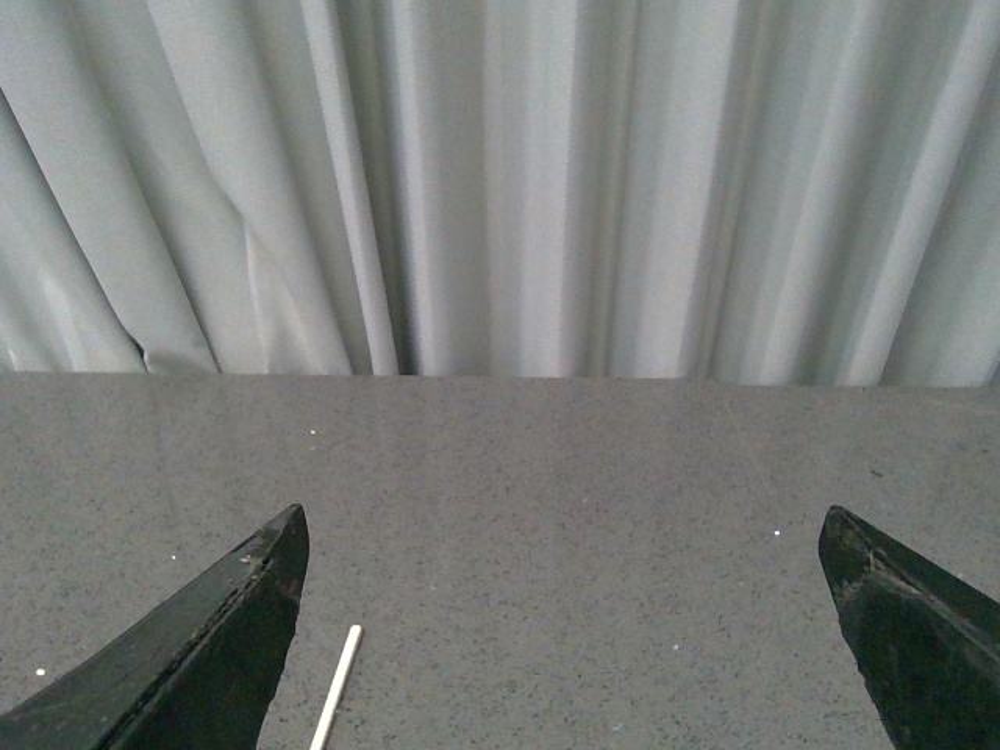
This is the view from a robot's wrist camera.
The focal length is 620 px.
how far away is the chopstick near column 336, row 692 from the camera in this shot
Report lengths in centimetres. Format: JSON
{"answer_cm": 37.1}

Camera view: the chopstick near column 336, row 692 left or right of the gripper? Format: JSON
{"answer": "left"}

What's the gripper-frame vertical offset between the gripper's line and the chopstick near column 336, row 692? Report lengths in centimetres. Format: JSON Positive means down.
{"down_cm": 27.7}

